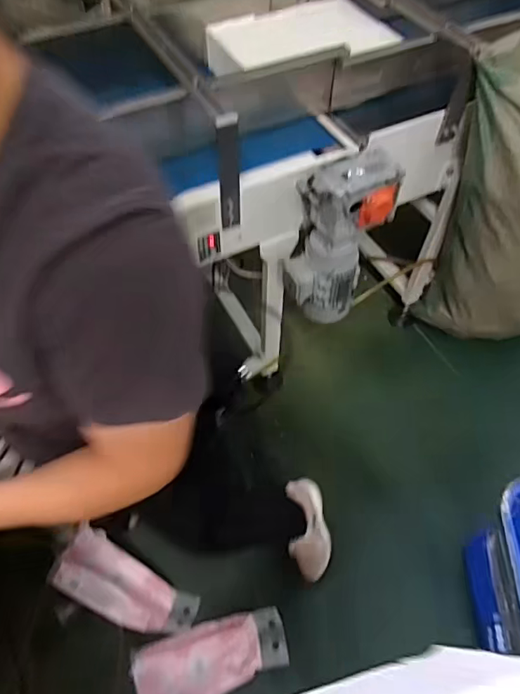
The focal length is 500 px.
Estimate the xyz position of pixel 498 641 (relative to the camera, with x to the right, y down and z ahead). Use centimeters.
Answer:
(52.5, 64.7, 109.6)

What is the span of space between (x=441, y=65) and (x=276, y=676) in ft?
4.893

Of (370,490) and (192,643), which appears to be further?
(370,490)

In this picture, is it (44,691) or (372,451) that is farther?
(372,451)

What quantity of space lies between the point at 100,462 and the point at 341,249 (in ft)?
2.403

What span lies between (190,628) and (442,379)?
1.079 meters

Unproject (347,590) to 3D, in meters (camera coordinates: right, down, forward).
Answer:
(0.234, 0.654, 1.340)

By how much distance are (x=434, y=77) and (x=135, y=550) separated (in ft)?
4.489

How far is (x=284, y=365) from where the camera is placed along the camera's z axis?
62.99 inches

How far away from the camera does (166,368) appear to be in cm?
39.3

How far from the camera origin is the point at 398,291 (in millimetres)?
1653

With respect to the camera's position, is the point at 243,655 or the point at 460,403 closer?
the point at 243,655

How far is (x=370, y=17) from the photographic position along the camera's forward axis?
45.99 inches

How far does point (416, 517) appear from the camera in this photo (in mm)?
1496

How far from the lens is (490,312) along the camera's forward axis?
1523 millimetres

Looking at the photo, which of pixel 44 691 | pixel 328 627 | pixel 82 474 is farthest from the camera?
pixel 328 627

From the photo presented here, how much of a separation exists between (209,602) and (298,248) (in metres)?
0.911

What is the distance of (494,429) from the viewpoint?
1.632 meters

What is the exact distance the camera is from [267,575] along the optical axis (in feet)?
4.359

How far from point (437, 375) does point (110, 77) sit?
129.1 centimetres

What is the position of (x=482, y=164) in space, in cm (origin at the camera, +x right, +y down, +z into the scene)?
(50.9, -41.7, 113.9)

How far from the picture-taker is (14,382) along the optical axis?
41.8 centimetres

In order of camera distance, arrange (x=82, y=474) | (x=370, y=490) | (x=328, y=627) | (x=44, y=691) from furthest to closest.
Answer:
1. (x=370, y=490)
2. (x=328, y=627)
3. (x=44, y=691)
4. (x=82, y=474)
